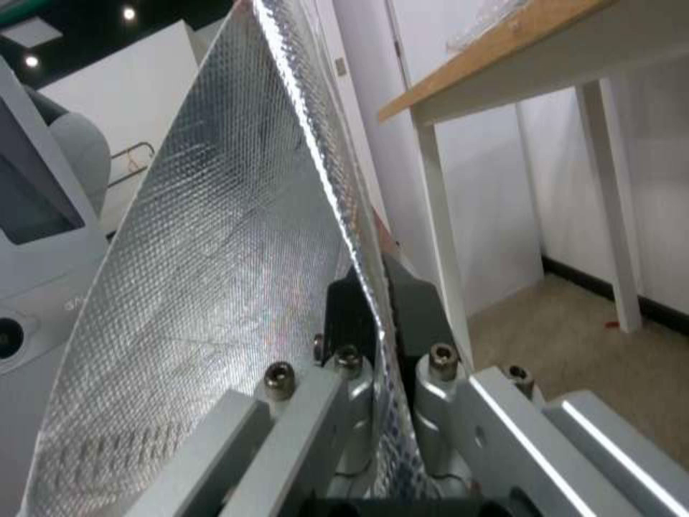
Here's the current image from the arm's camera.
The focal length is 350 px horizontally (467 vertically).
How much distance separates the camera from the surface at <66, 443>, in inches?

Looks like 6.1 in.

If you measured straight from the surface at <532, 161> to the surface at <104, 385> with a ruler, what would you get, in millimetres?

Somewhere around 1559 mm.

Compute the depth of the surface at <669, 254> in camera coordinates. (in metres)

I'd say 0.946 m.

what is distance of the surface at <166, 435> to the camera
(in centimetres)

Somewhere near 17.1 cm.

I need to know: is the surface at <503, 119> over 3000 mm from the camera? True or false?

False

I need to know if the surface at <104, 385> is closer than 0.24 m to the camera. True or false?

True

